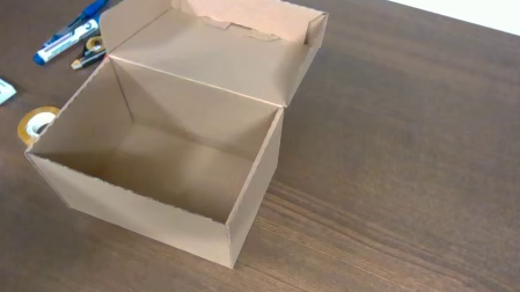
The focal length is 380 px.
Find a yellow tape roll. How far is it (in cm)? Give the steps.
Pixel: (39, 115)
Endpoints: (21, 138), (48, 106)
Span in the image = sqrt((48 - 21)^2 + (138 - 106)^2) = 42 px
Real span ≈ 5.0 cm
Depth = focal length * real span / span in the image = 380 * 5.0 / 42 = 45.2 cm
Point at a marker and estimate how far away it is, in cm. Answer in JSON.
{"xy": [88, 28], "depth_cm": 53.4}
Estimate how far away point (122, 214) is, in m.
0.362
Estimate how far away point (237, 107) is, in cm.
37.4
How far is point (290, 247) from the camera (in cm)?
39.0
